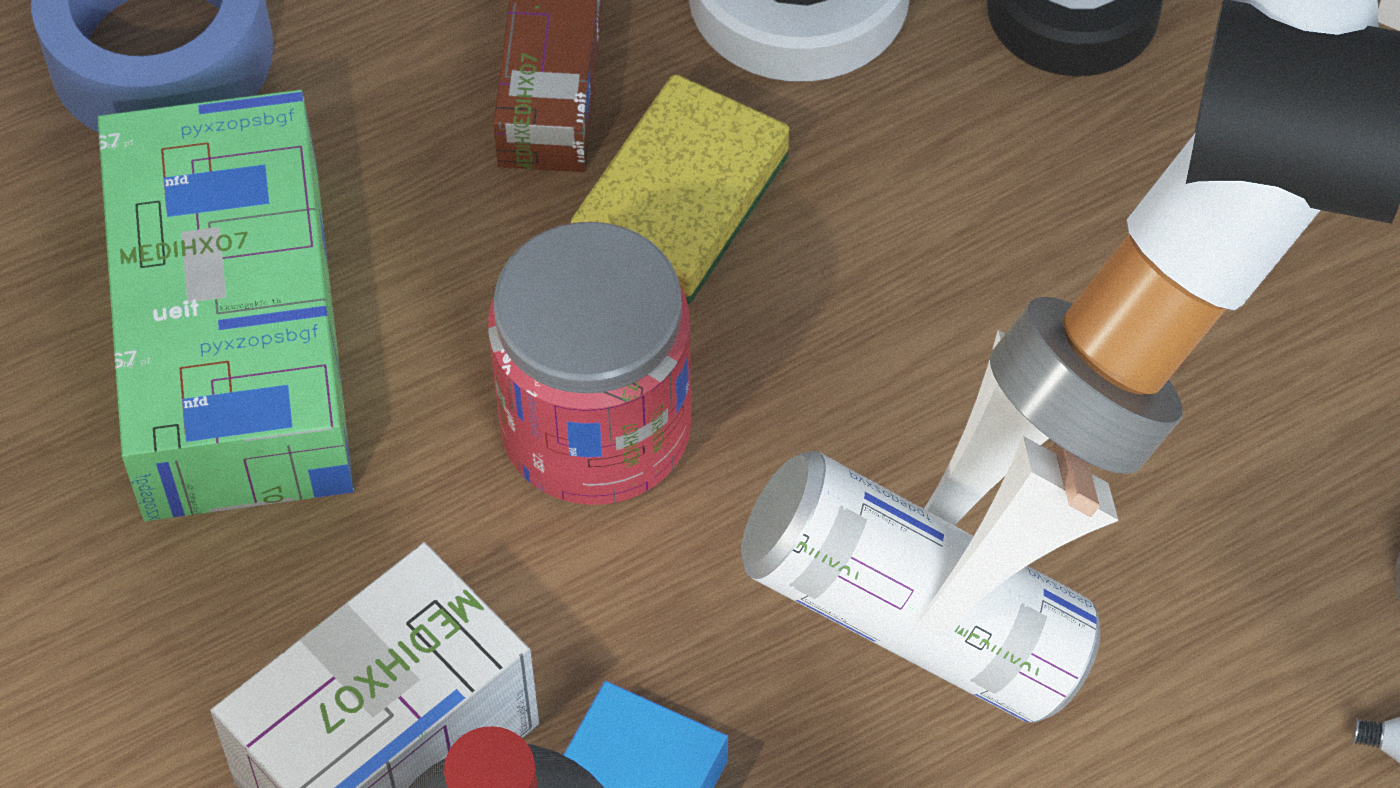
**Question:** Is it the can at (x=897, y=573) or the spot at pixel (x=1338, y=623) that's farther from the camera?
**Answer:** spot at pixel (x=1338, y=623)

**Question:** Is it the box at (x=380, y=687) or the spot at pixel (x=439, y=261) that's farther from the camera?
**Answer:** spot at pixel (x=439, y=261)

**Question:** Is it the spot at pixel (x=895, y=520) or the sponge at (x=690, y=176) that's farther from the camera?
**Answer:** sponge at (x=690, y=176)

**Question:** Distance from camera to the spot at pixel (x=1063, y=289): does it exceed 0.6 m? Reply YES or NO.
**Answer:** YES

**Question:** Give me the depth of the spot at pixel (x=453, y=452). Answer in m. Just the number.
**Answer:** 1.45

